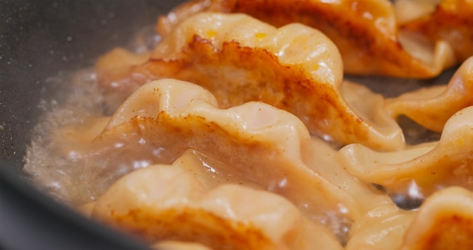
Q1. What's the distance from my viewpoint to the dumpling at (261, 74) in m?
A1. about 0.250 m

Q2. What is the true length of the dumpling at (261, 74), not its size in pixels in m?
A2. about 0.083 m

